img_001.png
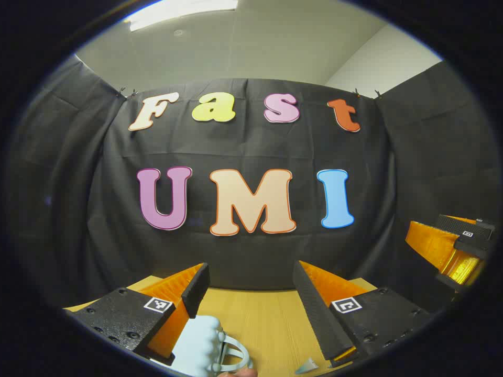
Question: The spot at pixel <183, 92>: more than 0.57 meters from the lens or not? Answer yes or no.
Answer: yes

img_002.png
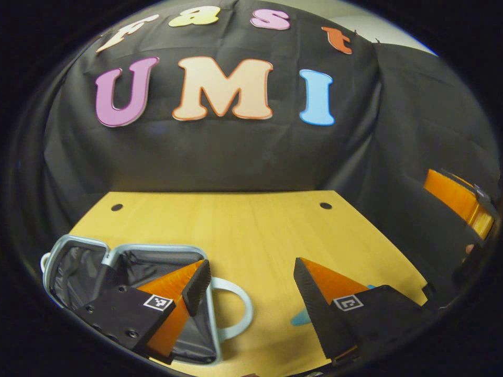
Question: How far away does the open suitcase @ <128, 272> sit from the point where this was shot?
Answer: 0.253 meters

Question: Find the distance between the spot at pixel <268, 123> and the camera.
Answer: 0.558 meters

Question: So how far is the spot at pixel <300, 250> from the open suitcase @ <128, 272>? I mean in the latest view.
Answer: 0.437 meters

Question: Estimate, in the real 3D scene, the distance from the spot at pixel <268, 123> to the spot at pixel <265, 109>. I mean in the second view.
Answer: 0.058 meters

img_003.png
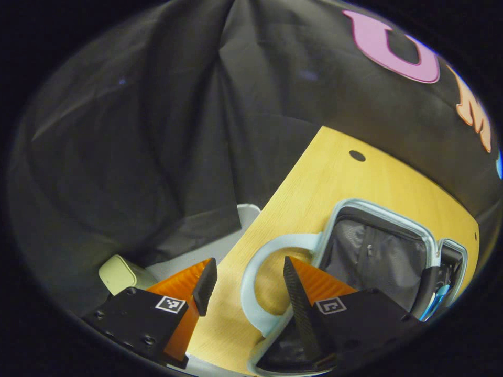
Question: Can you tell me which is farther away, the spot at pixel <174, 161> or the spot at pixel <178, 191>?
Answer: the spot at pixel <178, 191>

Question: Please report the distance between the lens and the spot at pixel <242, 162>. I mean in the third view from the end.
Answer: 0.682 meters

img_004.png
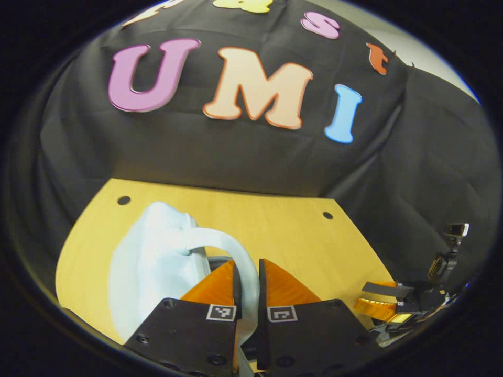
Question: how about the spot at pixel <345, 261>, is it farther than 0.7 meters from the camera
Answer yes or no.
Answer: no

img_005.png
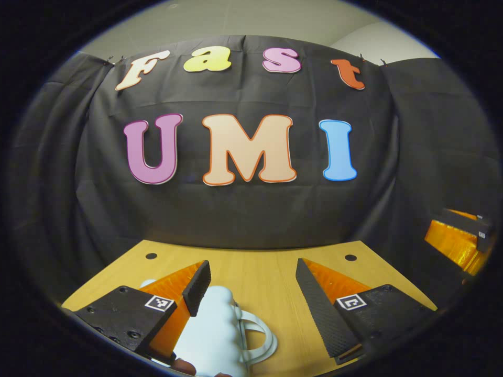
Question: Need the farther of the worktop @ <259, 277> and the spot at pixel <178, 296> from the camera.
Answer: the worktop @ <259, 277>

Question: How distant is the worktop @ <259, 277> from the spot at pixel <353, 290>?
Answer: 0.474 meters

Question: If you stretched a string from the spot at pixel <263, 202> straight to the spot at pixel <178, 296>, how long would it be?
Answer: 0.543 meters

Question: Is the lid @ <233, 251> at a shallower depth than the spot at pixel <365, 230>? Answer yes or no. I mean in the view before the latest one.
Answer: yes

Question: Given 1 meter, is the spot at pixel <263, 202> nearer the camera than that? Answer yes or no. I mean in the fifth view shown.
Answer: yes

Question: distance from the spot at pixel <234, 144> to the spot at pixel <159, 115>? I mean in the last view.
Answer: 0.332 meters

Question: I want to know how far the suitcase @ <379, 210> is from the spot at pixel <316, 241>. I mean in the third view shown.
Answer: 0.125 meters

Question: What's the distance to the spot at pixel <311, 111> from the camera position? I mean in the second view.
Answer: 0.554 meters

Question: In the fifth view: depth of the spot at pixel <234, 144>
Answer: 0.557 meters

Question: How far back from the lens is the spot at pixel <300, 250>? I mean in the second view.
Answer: 0.405 meters

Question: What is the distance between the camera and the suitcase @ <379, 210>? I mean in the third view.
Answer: 0.207 meters

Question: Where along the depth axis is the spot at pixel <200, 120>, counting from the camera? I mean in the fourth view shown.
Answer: 0.470 meters

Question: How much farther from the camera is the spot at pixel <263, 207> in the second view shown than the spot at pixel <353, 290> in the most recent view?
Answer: 0.522 meters

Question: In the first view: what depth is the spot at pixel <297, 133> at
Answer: 0.698 meters

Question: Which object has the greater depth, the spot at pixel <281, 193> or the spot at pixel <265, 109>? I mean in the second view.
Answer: the spot at pixel <281, 193>

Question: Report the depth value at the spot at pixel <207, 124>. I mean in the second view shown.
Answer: 0.520 meters

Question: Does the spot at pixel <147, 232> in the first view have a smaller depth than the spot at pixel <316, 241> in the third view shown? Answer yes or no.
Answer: no

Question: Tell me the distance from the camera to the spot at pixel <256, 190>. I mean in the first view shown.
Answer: 0.670 meters

